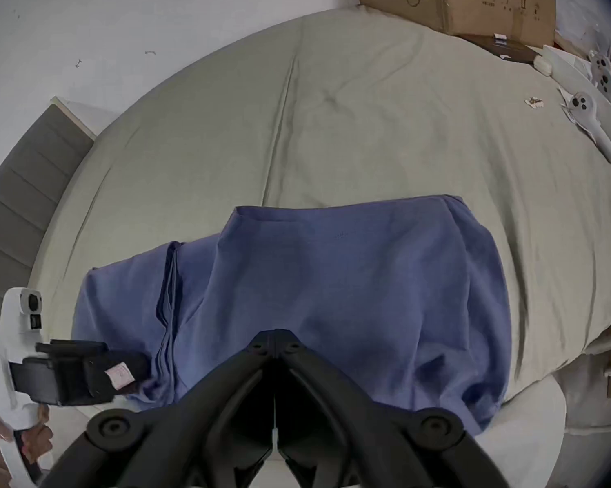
Tell me the distance from the viewpoint to the cloth near <345, 283>.
145 millimeters.

Next: depth of the point at <143, 146> minus depth of the point at <337, 177>.
193 millimeters.

If I drew a straight line from the cloth near <345, 283> to the point at <337, 177>, how long would it be?
112 millimeters.

Camera-to-point at <368, 83> range?
275 millimeters.

